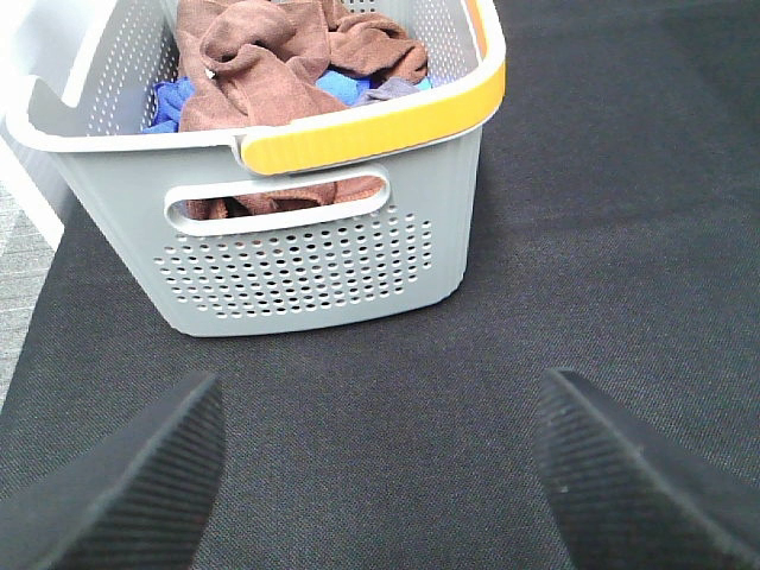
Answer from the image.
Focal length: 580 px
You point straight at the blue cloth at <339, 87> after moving 27 mm left and 31 mm up.
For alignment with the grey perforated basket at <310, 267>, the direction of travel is left.
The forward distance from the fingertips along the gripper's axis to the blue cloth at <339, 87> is 420 mm.
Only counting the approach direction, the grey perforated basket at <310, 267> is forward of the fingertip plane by 236 mm.
